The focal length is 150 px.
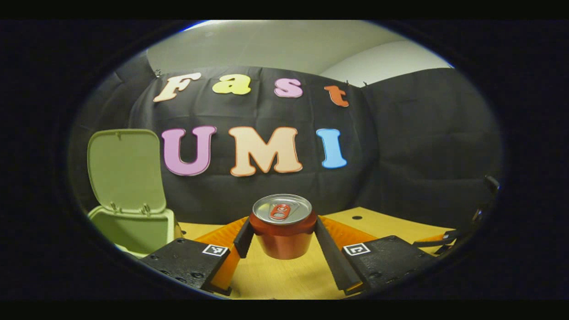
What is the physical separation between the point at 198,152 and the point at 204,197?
25.4cm

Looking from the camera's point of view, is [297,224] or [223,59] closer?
[297,224]

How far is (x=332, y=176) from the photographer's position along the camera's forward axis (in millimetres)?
777

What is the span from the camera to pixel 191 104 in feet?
2.108

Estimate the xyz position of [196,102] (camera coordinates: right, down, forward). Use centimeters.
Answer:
(-50.7, -38.1, 65.4)

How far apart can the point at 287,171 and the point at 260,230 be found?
0.610 meters

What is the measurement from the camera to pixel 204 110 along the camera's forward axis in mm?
661

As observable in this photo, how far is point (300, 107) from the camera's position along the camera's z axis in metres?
0.802

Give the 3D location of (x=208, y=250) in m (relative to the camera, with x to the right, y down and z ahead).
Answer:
(-0.049, 0.065, 0.064)

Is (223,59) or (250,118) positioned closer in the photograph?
(250,118)

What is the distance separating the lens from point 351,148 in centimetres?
80.7

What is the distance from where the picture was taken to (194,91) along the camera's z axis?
0.656 meters

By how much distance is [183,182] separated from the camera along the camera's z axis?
0.579m

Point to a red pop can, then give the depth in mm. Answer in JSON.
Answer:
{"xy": [282, 226], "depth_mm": 110}

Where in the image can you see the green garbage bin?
(130, 224)

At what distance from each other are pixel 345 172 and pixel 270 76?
0.841 meters

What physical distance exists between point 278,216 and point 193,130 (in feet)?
2.371

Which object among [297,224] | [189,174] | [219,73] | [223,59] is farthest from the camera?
[223,59]

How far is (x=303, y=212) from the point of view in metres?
0.125
